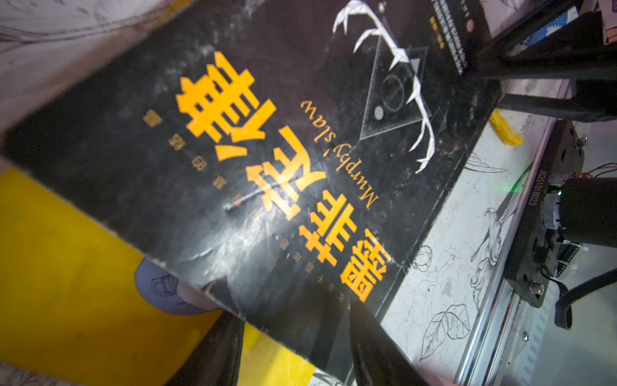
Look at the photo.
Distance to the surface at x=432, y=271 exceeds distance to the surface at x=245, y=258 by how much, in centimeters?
From the camera, the surface at x=432, y=271 is more distant than the surface at x=245, y=258 by 9.4 cm.

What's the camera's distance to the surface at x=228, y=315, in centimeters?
The camera sees the surface at x=228, y=315 at a depth of 7.9 cm.

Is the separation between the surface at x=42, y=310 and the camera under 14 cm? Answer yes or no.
Yes

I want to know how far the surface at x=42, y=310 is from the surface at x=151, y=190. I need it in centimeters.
Straight-line distance, the surface at x=42, y=310 to the surface at x=151, y=190: 4.8 cm.

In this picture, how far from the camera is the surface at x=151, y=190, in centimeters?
The surface at x=151, y=190 lies at roughly 6.4 cm from the camera.

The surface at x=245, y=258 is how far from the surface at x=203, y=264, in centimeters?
A string stretched from the surface at x=203, y=264 to the surface at x=245, y=258 would measure 1.4 cm.

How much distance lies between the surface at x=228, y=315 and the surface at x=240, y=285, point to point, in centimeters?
A string stretched from the surface at x=228, y=315 to the surface at x=240, y=285 would measure 1.3 cm.

